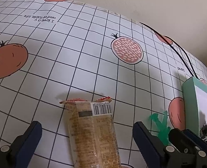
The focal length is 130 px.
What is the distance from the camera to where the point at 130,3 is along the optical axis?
286 millimetres

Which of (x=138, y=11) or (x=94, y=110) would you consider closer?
(x=94, y=110)

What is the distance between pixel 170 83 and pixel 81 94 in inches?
6.62

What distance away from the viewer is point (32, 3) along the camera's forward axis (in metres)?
0.211

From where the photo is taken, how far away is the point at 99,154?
100 mm

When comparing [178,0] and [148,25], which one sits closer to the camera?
[178,0]

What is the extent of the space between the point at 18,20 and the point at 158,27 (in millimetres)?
357

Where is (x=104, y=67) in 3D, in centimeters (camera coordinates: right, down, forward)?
(0.2, -2.4, 18.1)

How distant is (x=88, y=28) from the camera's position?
0.214 metres

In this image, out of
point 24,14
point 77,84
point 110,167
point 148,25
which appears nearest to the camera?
point 110,167

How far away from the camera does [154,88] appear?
195mm

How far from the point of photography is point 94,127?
0.360ft

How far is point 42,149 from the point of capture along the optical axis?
4.12 inches

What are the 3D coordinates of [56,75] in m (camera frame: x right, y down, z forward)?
(-0.058, -0.011, 0.150)

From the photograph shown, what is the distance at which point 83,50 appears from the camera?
0.601 ft

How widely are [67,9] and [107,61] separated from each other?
0.511 ft

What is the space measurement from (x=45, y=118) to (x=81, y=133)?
0.151ft
